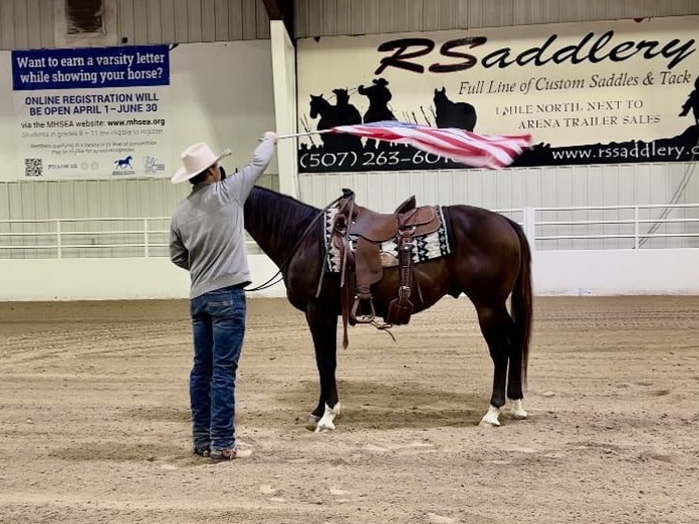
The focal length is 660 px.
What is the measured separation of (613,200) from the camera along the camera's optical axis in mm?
11469

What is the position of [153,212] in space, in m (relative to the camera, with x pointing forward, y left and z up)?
(12.63, 3.77, 0.95)

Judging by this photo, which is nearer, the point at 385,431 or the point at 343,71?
the point at 385,431

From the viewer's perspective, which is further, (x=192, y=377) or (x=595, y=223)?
(x=595, y=223)

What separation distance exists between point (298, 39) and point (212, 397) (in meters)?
9.93

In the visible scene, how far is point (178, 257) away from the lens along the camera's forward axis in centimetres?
363

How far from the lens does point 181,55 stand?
1250cm

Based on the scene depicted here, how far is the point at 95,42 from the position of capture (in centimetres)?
1265

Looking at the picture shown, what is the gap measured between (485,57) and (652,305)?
546cm

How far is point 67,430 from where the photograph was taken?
4232 mm

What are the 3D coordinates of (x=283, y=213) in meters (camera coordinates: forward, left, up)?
(4.23, 0.42, 0.31)

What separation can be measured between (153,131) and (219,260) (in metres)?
9.97

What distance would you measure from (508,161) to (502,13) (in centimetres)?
849

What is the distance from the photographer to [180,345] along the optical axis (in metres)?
7.14

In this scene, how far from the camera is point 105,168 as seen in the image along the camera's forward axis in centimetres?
1273

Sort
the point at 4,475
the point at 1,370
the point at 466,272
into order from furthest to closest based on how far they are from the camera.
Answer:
the point at 1,370 > the point at 466,272 > the point at 4,475

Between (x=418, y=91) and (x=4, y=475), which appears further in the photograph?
(x=418, y=91)

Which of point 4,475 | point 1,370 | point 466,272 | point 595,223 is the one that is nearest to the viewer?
point 4,475

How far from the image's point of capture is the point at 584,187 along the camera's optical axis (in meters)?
11.5

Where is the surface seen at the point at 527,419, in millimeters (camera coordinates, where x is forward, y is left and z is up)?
(4184, -1142, -1007)

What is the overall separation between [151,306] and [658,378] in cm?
750

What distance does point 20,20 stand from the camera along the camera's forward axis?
12.8 m

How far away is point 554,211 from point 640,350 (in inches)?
225
